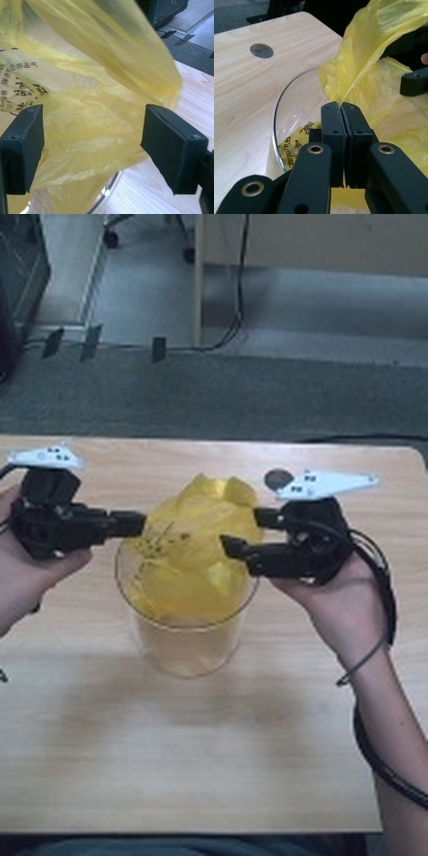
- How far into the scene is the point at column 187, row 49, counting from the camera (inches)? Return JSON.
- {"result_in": 58.9}
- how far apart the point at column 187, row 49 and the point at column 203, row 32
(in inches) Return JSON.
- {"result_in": 11.0}
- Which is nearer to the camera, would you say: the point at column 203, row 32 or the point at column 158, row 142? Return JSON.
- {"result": "point at column 158, row 142"}
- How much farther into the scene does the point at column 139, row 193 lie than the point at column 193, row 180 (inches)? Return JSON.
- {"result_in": 7.2}
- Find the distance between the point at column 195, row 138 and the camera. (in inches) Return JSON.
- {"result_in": 2.9}
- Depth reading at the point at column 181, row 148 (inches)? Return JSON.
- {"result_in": 3.0}
